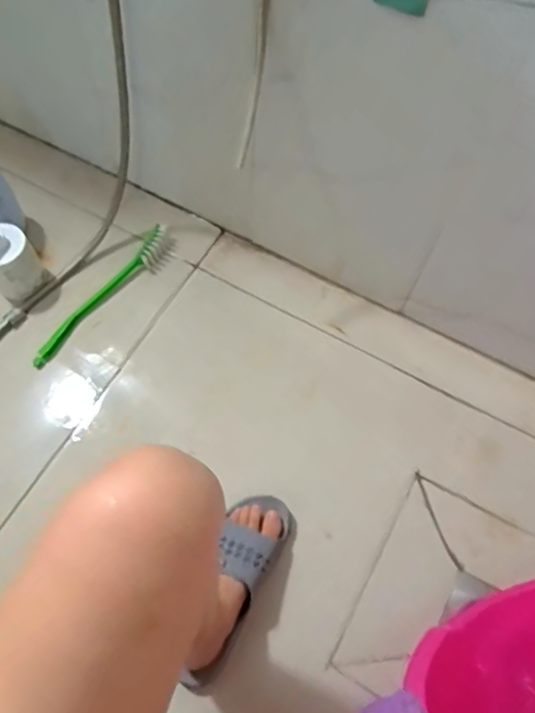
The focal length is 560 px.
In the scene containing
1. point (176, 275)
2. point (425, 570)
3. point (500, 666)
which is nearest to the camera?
point (500, 666)

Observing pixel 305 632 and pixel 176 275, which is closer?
pixel 305 632

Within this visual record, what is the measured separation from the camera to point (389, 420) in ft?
2.974

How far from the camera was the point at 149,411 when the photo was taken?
2.995 ft

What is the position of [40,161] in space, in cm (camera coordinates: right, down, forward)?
(-44.5, -38.3, 109.1)

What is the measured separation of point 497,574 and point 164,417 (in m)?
0.566

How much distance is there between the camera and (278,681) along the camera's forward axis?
752mm

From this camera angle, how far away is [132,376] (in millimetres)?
940

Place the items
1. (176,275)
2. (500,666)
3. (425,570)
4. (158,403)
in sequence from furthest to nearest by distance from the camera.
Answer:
(176,275) → (158,403) → (425,570) → (500,666)

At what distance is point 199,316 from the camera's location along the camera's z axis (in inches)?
38.91

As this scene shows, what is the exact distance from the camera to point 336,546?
2.726 ft

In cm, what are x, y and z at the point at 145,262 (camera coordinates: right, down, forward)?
(-21.8, -16.8, 98.9)

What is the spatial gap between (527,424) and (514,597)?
288 millimetres

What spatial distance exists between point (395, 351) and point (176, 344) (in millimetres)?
383

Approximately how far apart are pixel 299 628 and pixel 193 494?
1.751ft

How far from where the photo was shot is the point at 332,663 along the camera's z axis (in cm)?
78.7

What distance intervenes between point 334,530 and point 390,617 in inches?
5.71

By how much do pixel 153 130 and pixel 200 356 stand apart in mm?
388

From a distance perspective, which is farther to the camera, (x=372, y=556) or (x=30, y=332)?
(x=30, y=332)

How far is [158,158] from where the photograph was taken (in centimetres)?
99.8

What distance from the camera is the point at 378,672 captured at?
76.1 centimetres

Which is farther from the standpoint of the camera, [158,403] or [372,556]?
[158,403]

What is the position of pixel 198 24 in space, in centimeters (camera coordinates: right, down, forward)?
(-10.3, -49.7, 83.4)
